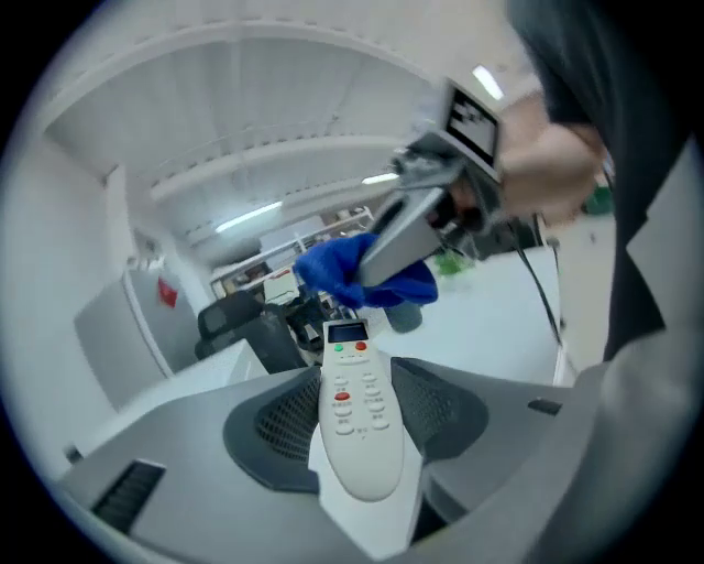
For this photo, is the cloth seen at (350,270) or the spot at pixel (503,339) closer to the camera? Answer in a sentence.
The nearer to the camera, of the cloth seen at (350,270) and the spot at pixel (503,339), is the cloth seen at (350,270).
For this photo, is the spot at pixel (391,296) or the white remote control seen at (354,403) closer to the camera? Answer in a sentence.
The nearer to the camera, of the spot at pixel (391,296) and the white remote control seen at (354,403), is the white remote control seen at (354,403).
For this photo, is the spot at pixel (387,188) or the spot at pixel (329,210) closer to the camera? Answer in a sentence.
The nearer to the camera, of the spot at pixel (387,188) and the spot at pixel (329,210), is the spot at pixel (329,210).
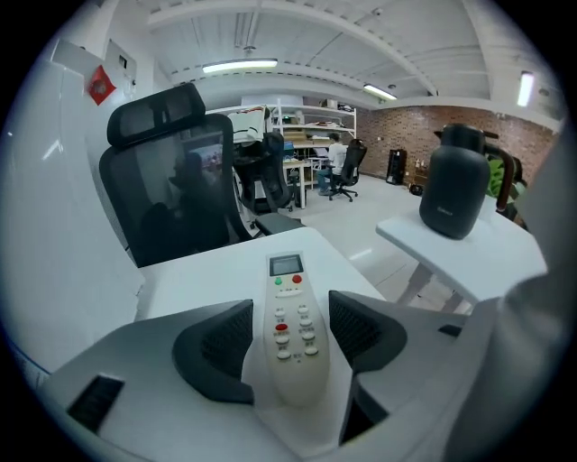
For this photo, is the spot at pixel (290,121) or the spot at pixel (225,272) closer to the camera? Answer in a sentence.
The nearer to the camera, of the spot at pixel (290,121) and the spot at pixel (225,272), is the spot at pixel (225,272).
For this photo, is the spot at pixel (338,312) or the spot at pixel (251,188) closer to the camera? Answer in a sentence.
The nearer to the camera, of the spot at pixel (338,312) and the spot at pixel (251,188), is the spot at pixel (338,312).
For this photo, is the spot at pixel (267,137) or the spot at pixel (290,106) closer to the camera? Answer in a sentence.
The nearer to the camera, of the spot at pixel (267,137) and the spot at pixel (290,106), is the spot at pixel (267,137).
